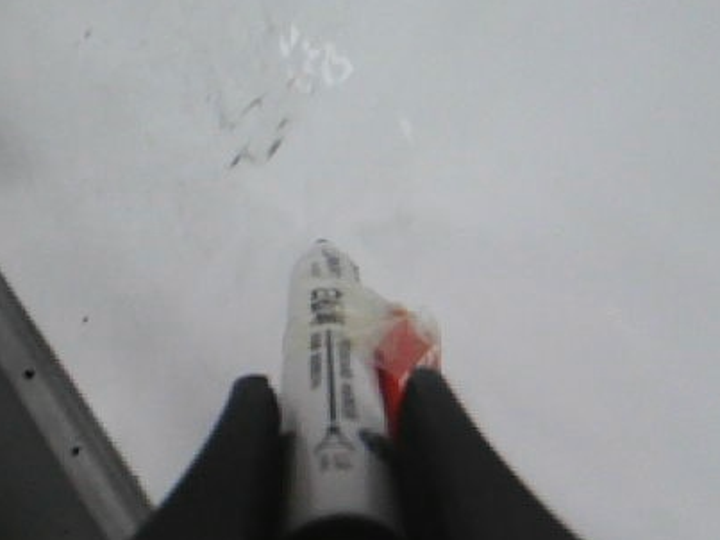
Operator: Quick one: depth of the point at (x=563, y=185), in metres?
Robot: 0.204 meters.
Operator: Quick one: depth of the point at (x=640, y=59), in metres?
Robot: 0.195 meters.
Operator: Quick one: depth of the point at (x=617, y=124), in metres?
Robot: 0.198 meters.
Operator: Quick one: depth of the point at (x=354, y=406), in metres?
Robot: 0.116 meters.
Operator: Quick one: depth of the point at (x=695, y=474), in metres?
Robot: 0.188 meters.
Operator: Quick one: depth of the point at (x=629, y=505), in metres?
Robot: 0.195 meters.
